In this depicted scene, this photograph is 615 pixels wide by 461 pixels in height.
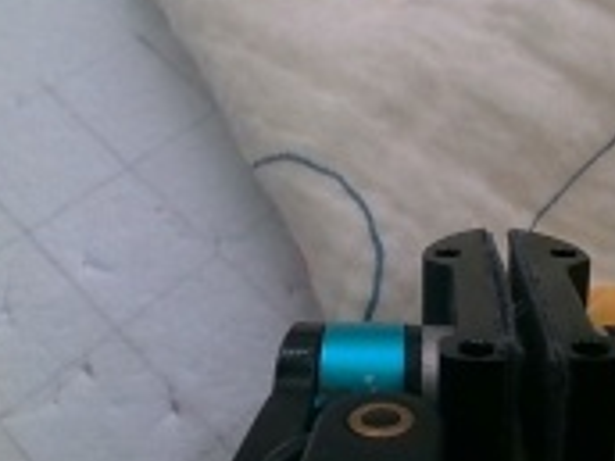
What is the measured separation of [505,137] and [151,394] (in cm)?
7.0

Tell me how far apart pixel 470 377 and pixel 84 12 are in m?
0.116

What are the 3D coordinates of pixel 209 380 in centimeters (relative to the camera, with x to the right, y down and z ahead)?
(-1.4, 2.2, 11.6)

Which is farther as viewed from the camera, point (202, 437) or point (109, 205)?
point (109, 205)

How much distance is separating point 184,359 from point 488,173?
0.182ft

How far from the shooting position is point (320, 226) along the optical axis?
4.37 inches

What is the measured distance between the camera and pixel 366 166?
12.2 centimetres

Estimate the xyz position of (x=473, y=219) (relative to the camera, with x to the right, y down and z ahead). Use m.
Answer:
(0.026, -0.002, 0.118)

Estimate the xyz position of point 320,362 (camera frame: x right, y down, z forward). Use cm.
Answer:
(0.2, 1.4, 8.4)

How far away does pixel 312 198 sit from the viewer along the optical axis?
4.56 inches

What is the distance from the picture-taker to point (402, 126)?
0.129 meters

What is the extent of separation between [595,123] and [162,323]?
0.081m

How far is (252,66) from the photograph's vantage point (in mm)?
133

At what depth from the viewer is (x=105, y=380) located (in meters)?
0.117

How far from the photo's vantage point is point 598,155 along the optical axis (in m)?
0.129

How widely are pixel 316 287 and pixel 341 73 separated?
0.046 m

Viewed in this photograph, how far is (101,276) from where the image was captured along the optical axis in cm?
12.6

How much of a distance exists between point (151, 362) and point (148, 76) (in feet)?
0.189

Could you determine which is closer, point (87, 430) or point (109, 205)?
point (87, 430)

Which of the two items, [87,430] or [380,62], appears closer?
[87,430]

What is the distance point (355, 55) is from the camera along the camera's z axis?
13.9 centimetres
